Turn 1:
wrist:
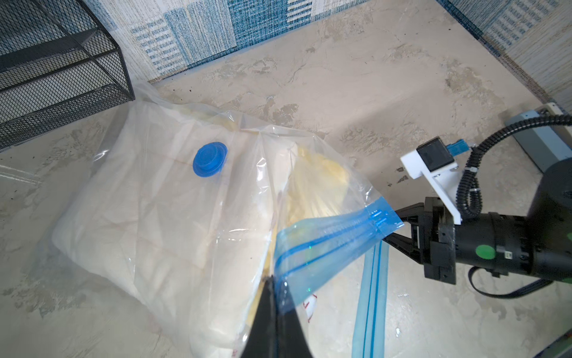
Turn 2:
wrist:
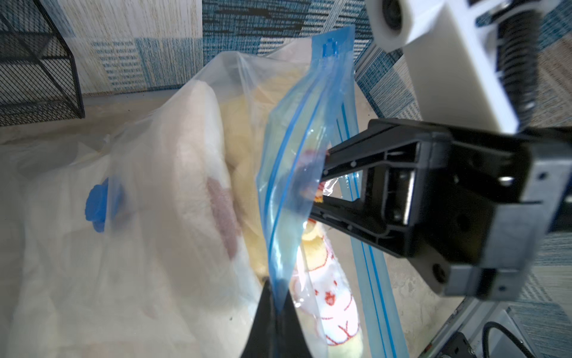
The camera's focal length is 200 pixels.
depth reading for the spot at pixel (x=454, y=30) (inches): 3.2
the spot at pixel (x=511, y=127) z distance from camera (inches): 3.0
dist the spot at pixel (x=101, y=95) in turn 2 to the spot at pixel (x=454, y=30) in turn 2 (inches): 22.4
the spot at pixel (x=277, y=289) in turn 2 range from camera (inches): 3.2
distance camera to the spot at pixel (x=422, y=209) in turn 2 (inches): 3.9
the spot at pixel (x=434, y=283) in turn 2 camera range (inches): 3.7
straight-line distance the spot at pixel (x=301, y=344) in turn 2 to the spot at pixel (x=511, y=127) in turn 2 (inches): 4.2
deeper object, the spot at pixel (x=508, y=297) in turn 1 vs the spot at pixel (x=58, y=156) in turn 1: spot at pixel (x=58, y=156) in turn 1
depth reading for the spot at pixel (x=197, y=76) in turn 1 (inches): 18.1
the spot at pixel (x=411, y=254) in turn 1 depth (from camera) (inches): 10.6
